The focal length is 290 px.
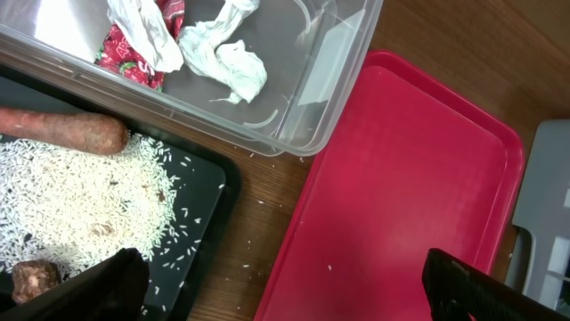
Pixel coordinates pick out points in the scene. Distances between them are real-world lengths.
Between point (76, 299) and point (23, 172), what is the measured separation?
0.796 feet

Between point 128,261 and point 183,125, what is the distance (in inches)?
8.11

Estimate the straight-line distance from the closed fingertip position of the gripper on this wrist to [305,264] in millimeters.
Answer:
238

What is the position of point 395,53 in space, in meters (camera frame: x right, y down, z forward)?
(0.125, -0.122, 0.327)

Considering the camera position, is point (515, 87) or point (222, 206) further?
point (515, 87)

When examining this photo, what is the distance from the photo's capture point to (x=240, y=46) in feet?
0.903

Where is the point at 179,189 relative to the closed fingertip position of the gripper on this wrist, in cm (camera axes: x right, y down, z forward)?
(-10.1, -0.7, 17.9)

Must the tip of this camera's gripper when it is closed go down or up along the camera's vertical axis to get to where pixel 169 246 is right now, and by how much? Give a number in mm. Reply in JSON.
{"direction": "down", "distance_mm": 47}

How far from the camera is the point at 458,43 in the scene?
376mm

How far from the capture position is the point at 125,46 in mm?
245

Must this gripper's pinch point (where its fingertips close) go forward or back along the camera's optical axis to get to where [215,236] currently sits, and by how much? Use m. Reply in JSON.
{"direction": "forward", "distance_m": 0.189}

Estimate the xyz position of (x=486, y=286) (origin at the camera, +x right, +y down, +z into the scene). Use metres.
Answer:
(0.047, 0.029, 0.067)

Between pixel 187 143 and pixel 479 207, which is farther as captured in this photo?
pixel 479 207

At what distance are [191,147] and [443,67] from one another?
0.327 metres

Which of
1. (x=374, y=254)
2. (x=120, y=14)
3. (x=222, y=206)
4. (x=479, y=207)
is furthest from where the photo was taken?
(x=479, y=207)

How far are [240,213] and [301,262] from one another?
8.8 centimetres

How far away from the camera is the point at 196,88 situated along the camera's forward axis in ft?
0.891

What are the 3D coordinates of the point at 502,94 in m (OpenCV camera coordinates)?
(0.306, -0.094, 0.404)

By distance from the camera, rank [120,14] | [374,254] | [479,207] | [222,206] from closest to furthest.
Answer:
[120,14]
[222,206]
[374,254]
[479,207]

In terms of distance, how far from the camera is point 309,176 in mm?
313

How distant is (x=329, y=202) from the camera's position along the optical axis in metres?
0.325

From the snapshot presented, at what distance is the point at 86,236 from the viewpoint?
25.1 centimetres

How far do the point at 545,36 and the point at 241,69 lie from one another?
46.7 cm

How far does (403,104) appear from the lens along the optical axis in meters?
0.349

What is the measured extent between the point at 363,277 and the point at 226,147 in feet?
0.726

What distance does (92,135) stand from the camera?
0.225m

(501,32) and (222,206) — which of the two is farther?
(501,32)
